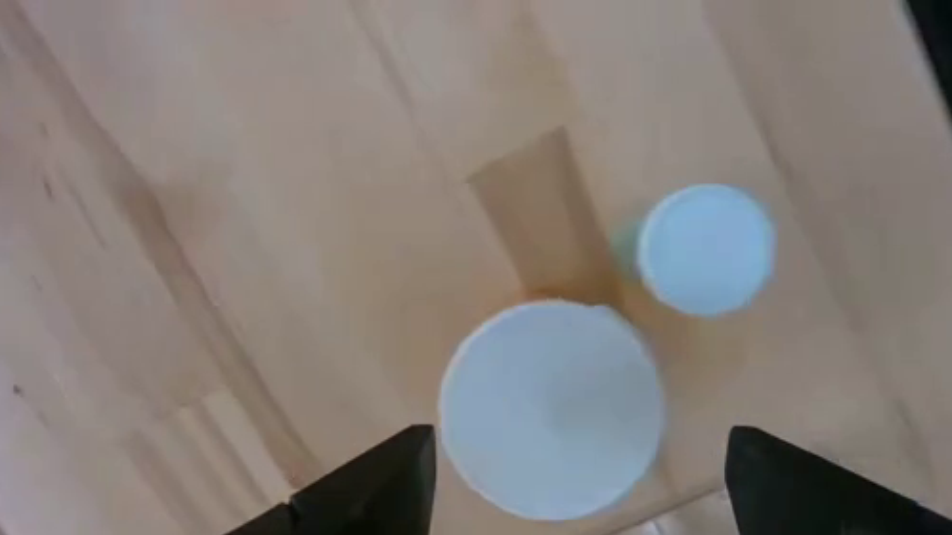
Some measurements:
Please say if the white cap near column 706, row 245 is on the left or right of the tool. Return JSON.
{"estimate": "right"}
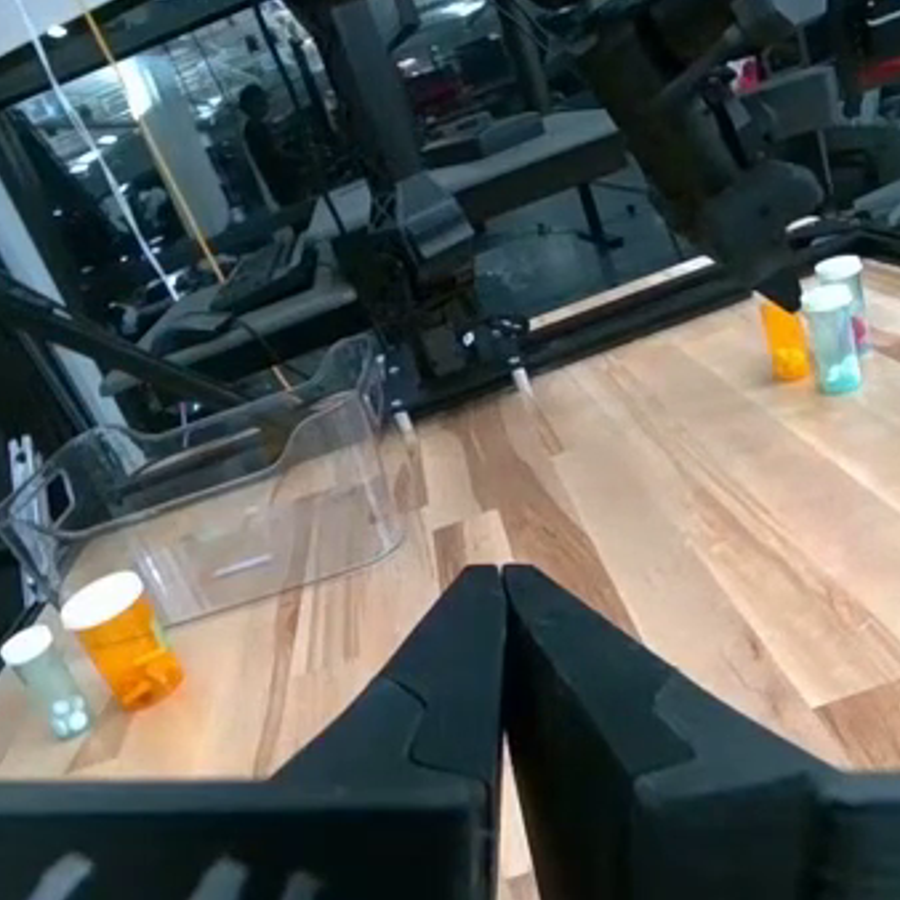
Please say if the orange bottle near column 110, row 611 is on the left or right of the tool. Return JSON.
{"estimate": "left"}
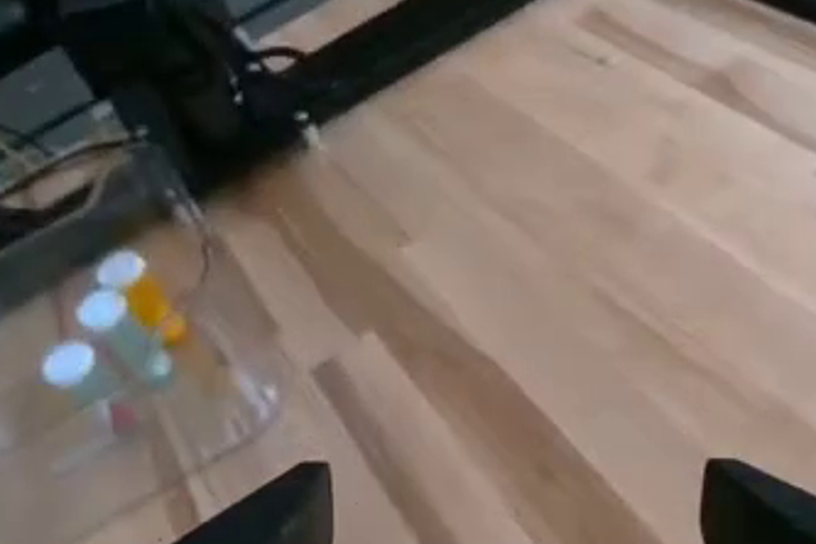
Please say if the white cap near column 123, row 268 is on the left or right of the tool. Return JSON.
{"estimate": "left"}
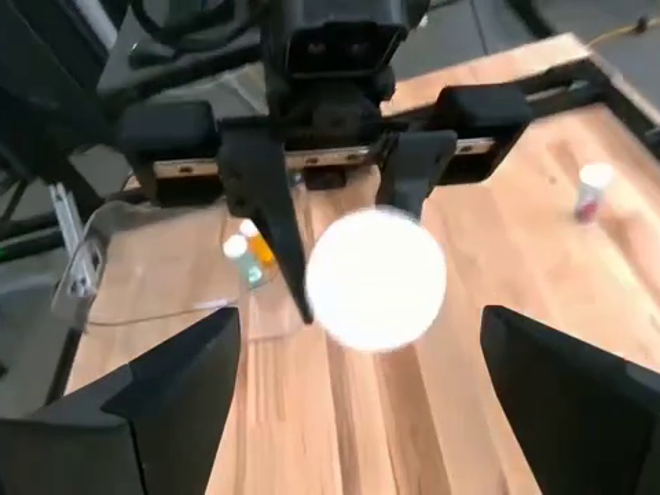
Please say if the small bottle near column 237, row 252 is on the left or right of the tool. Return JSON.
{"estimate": "left"}
